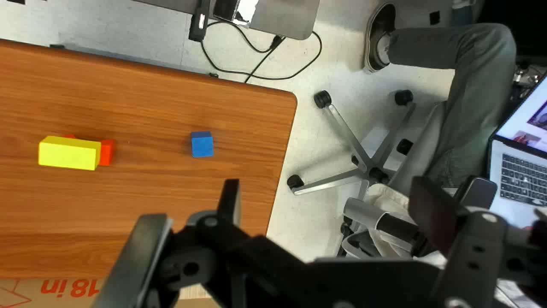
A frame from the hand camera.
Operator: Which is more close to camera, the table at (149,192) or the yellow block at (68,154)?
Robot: yellow block
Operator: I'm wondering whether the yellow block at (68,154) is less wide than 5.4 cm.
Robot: yes
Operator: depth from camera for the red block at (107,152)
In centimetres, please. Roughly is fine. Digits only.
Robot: 42
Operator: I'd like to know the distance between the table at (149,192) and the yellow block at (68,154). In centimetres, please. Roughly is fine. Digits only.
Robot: 13
